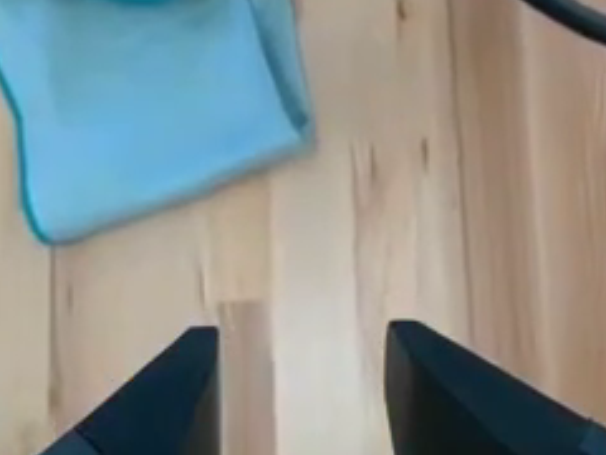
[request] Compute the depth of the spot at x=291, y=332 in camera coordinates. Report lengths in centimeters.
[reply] around 42.5 centimeters
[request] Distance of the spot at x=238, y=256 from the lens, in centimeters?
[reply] around 43.7 centimeters
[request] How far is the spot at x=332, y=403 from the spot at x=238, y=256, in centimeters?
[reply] around 9.0 centimeters
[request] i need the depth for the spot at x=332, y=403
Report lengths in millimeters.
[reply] around 416 millimeters
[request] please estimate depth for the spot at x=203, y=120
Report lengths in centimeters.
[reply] around 43.9 centimeters
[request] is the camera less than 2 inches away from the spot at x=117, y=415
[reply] no
